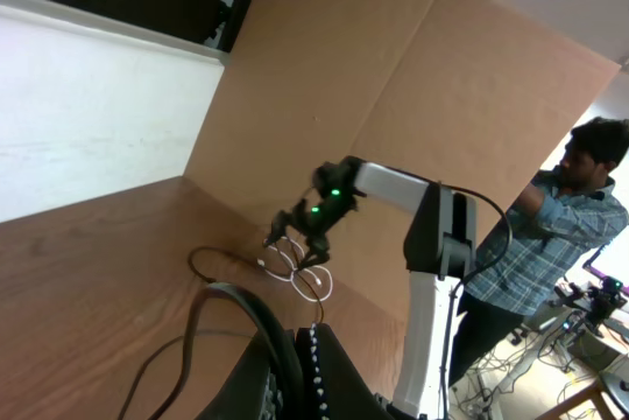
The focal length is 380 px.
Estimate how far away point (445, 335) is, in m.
0.53
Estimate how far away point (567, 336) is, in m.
2.71
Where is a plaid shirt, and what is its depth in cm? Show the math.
Position in the image: (580, 221)
Edges: (481, 300), (587, 194)
Size in the image = √((587 − 481)² + (300 − 194)²) = 150 px
Real size ≈ 53.8 cm
Distance = focal length × real size / size in the image = 380 × 53.8 / 150 = 136.3 cm
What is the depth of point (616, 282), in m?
1.93
